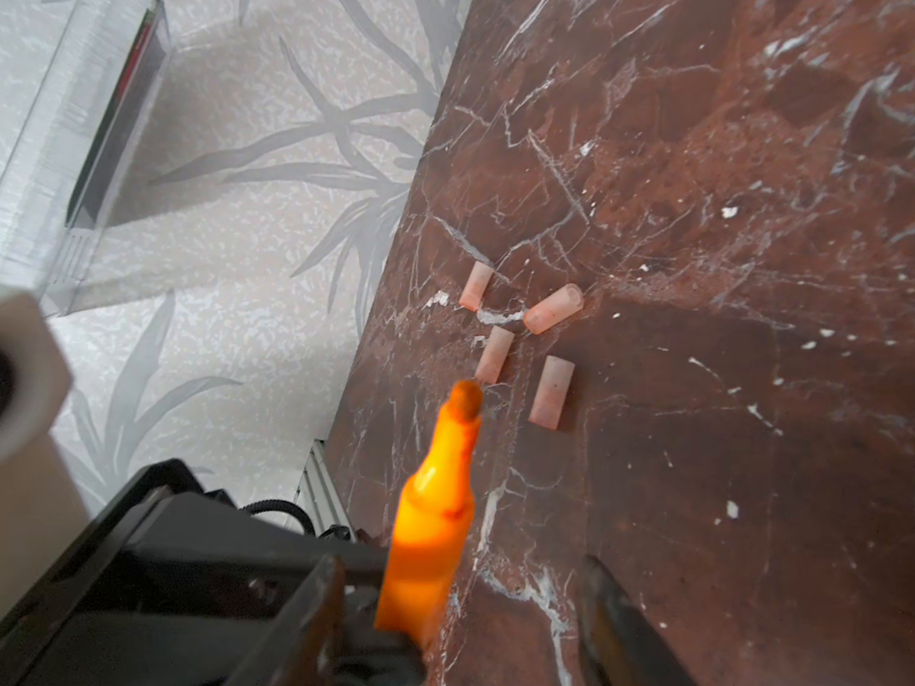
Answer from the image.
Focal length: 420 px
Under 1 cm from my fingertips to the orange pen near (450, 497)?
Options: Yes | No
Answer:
No
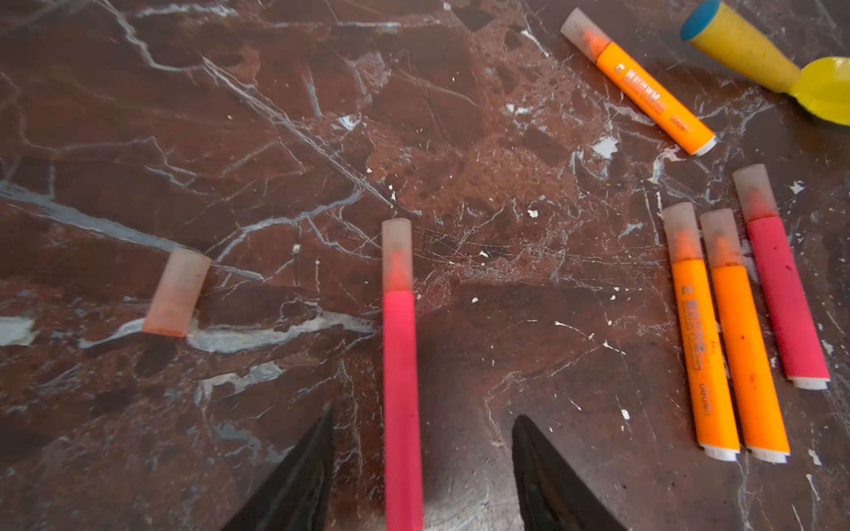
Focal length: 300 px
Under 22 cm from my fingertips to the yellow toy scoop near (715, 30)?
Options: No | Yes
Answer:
No
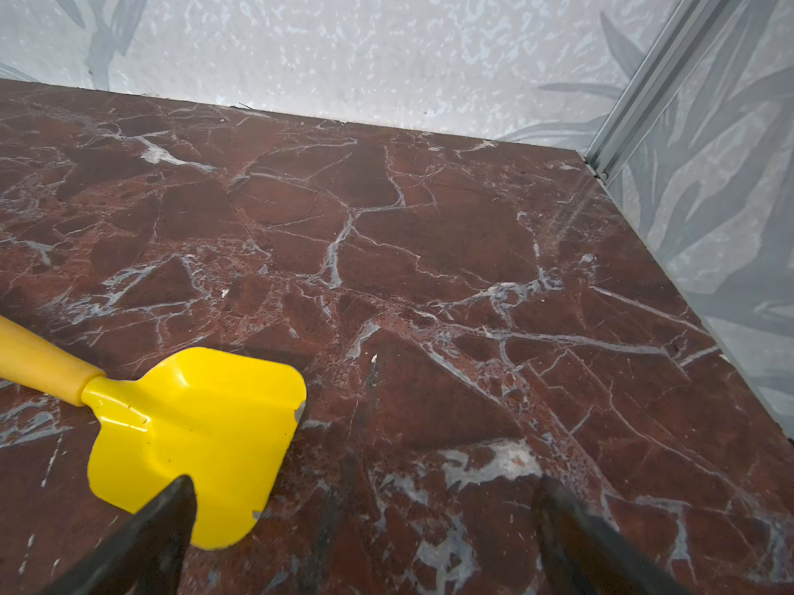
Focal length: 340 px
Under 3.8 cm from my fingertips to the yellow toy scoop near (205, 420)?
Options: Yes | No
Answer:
No
